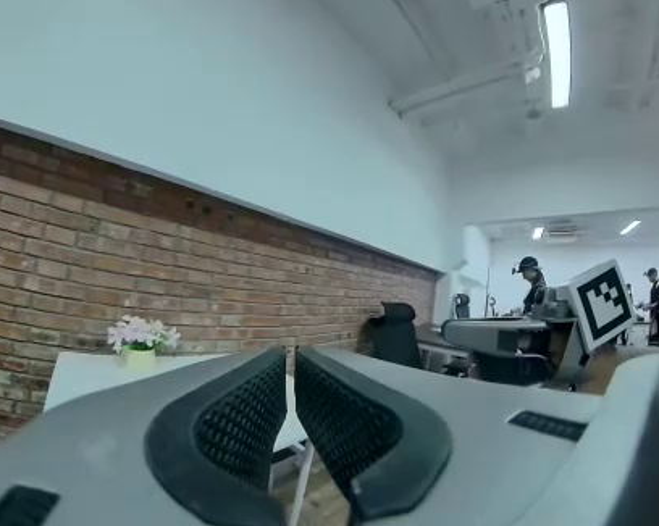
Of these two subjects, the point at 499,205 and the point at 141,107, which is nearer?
the point at 141,107

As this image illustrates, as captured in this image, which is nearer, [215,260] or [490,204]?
[215,260]

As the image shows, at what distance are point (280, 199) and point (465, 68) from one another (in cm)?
235.1

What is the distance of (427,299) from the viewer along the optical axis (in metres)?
2.970

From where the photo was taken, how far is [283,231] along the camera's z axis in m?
1.256

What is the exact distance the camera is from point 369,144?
1.648m

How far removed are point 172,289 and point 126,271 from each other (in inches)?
7.39

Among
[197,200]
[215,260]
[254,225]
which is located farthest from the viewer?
[254,225]

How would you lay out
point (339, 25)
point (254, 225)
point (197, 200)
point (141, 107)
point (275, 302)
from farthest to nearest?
point (339, 25) → point (275, 302) → point (254, 225) → point (197, 200) → point (141, 107)

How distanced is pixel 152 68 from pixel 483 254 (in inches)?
206.94

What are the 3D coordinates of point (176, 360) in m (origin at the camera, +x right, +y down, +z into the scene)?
(-0.573, 0.401, 0.820)

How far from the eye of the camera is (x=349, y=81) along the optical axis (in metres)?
1.487

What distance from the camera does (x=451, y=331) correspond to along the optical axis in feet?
0.829

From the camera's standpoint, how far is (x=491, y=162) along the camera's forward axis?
116.58 inches

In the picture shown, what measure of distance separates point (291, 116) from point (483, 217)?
9.537 feet

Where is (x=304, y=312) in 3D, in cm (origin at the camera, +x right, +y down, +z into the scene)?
(-13.8, 28.3, 139.8)

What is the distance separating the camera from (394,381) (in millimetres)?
83

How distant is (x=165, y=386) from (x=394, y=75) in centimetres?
272.8

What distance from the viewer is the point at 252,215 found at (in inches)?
43.52

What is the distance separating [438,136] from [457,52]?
4.009ft

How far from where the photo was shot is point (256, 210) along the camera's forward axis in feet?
3.381

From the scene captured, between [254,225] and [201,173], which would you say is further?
[254,225]

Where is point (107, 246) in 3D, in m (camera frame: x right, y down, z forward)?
(-0.762, -0.035, 0.639)
